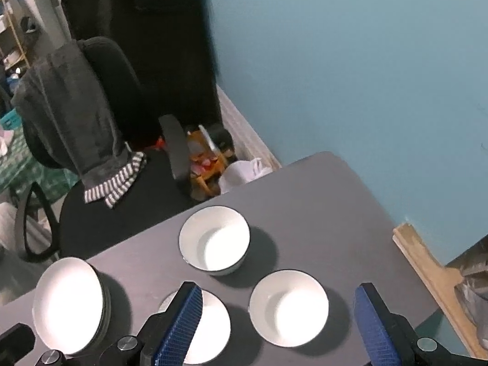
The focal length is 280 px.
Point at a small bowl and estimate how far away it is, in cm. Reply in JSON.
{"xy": [288, 304], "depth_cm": 41.2}
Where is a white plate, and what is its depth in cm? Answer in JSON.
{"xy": [210, 341], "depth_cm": 38.4}
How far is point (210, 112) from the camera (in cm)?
122.8
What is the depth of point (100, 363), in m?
0.062
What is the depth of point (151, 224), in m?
0.730
